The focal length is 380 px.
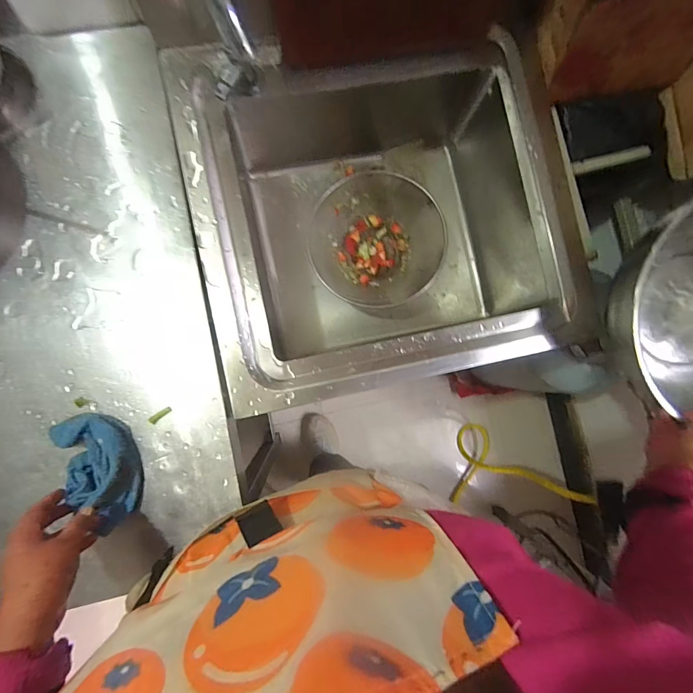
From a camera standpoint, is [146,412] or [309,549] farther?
[146,412]

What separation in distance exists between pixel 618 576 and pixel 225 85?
78.4cm

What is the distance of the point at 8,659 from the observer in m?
0.326

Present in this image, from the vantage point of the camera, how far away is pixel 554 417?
4.583ft

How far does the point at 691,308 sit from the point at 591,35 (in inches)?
17.91

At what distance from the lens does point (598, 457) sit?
1218mm

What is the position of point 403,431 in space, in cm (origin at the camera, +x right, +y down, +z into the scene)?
(21.0, 31.5, 139.1)

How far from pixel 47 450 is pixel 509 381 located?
1.072 m

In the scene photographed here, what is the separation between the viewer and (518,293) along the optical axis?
2.231 ft

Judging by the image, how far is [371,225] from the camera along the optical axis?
79.9 centimetres

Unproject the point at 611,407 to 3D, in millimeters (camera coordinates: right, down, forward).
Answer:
(796, 182, 1128)

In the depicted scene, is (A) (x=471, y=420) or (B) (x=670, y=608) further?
(A) (x=471, y=420)

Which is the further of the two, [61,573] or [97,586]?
[97,586]

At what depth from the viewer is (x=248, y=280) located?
561 mm

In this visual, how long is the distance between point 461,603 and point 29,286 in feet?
2.076

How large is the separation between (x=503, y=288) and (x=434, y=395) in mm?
728

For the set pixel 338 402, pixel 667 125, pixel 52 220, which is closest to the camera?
pixel 52 220

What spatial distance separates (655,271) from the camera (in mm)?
597

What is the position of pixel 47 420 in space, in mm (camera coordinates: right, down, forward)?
(-411, 102, 517)

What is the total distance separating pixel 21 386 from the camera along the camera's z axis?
51.7 centimetres

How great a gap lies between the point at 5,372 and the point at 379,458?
3.616 feet

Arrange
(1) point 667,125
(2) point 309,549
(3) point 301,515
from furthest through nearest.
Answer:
(1) point 667,125 → (3) point 301,515 → (2) point 309,549

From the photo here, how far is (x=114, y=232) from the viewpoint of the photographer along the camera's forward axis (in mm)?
535
